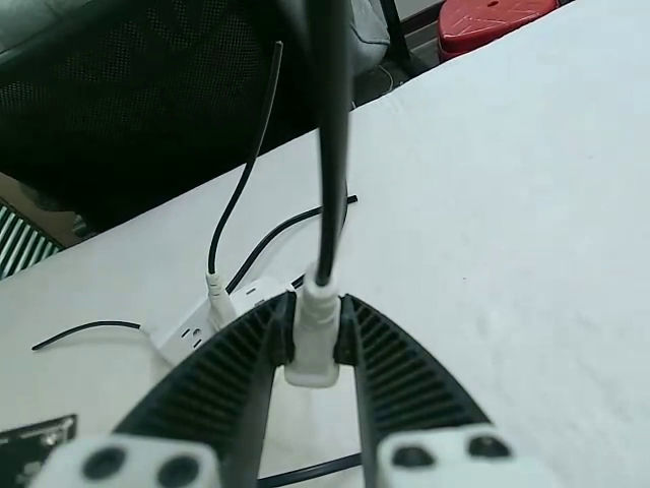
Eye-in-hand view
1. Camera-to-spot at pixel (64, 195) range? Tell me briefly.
Estimated at 26.8 inches.
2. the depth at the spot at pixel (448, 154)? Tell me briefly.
13.5 inches from the camera.
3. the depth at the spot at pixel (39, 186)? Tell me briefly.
26.2 inches or so.
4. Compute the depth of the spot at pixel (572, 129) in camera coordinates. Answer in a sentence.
I'd say 12.2 inches.
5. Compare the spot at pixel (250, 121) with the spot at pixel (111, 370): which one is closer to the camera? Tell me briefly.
The spot at pixel (111, 370), I think.
